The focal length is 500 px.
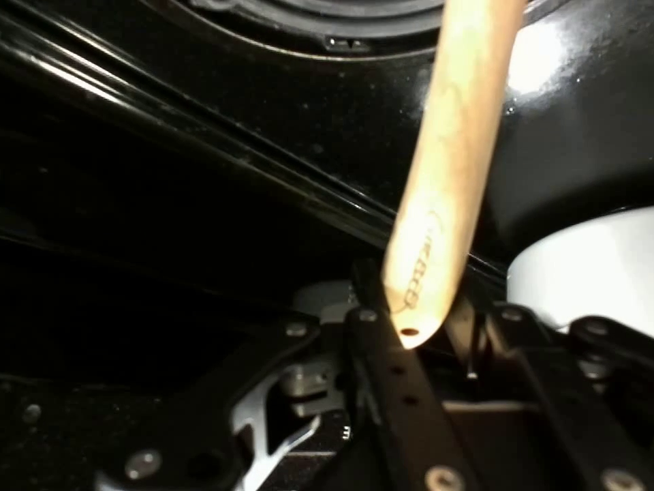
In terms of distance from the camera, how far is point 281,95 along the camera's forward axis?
0.272m

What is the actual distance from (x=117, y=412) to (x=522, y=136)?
0.892 feet

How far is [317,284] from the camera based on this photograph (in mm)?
353

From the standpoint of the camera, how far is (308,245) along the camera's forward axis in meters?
0.350

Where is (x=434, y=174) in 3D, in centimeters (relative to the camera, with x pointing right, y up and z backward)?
(3.0, 2.0, -14.1)

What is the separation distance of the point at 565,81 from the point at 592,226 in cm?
16.0

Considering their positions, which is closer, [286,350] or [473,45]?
[286,350]

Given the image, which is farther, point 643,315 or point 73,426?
point 643,315

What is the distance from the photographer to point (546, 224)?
0.435 m

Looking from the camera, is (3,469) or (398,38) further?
(398,38)

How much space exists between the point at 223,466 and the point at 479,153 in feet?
0.335

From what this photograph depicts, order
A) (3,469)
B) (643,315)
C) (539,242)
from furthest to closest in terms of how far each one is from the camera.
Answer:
(539,242), (643,315), (3,469)

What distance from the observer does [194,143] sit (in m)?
0.283

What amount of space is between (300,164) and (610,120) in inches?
7.51

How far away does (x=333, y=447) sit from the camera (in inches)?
11.90

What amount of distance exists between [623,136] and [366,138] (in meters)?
0.161

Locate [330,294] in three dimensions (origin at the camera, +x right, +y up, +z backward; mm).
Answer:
(3, -35, -360)

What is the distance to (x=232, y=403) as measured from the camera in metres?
0.093

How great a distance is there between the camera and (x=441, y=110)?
13.7cm

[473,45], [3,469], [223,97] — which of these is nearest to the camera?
[473,45]

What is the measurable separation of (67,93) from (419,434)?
0.767 ft

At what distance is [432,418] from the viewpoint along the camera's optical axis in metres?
0.083

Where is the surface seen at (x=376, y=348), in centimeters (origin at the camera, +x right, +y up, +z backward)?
(1.1, -2.2, -10.6)
